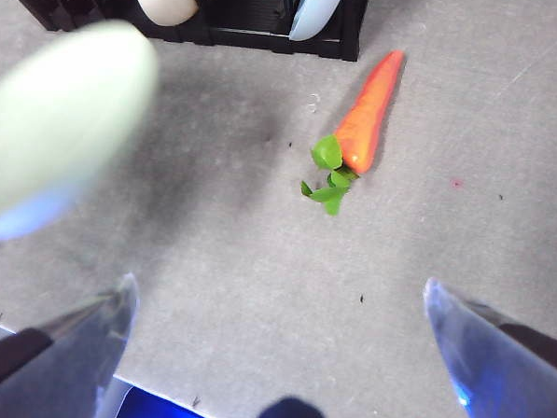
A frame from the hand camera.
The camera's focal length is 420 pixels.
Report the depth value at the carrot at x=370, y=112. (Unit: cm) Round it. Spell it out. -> Thirty-eight centimetres
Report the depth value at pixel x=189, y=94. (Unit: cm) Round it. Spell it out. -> Forty-six centimetres
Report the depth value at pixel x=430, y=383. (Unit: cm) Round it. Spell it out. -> Thirty-three centimetres
